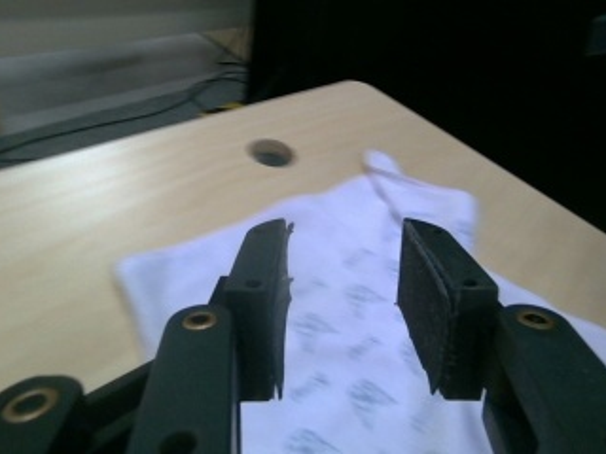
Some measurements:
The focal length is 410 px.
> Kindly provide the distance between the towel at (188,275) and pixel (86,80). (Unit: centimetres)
159.4cm
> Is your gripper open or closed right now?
Open
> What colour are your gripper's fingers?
Black or very dark grey
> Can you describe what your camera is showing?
My open two-fingered gripper is above a white cloth with a faint printed pattern, lying on a light wood table that has a round hole in it.
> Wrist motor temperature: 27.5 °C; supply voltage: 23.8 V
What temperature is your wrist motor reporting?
My wrist motor is reporting 27.5 °C.
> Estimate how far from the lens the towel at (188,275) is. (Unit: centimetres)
29.8cm
